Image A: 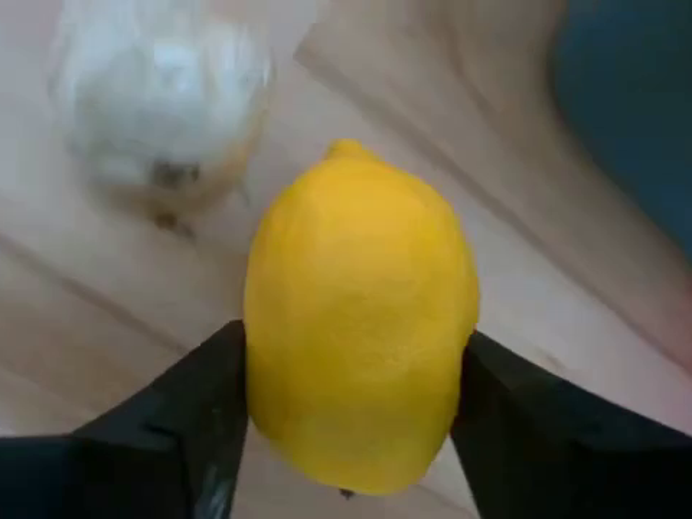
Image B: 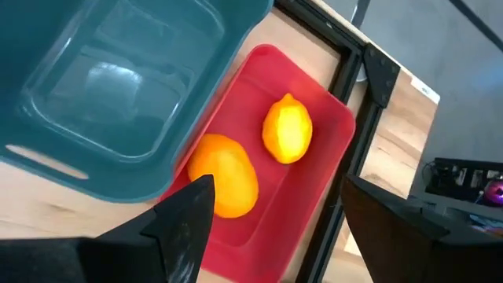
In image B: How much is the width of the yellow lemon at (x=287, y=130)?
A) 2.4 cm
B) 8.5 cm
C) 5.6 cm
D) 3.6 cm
C
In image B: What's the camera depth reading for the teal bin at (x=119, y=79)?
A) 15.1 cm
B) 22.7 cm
B
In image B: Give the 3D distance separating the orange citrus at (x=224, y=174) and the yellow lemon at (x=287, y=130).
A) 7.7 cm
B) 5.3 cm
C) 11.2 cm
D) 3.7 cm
A
